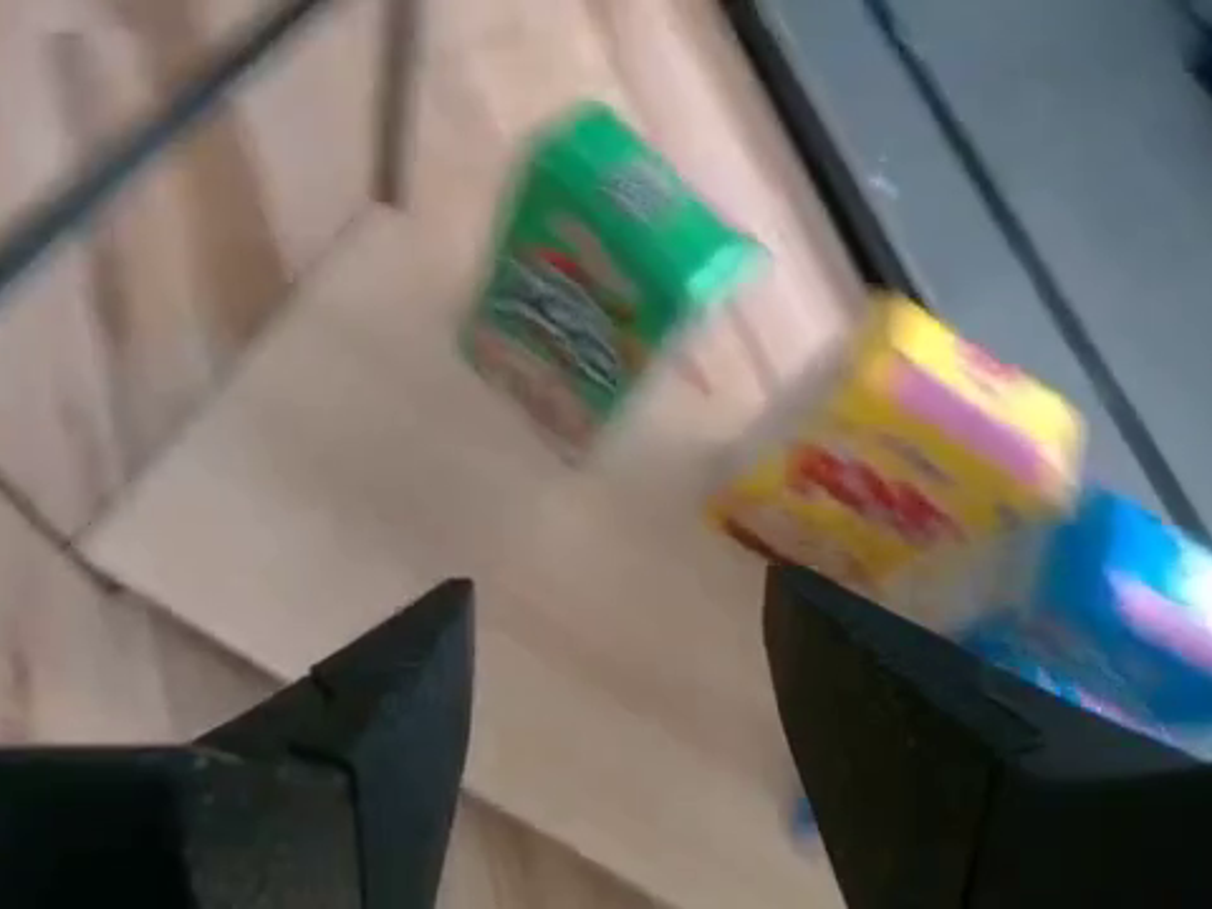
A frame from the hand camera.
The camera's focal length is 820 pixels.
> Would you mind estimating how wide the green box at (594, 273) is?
Roughly 2.9 inches.
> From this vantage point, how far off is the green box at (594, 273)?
10.2 inches from the camera.
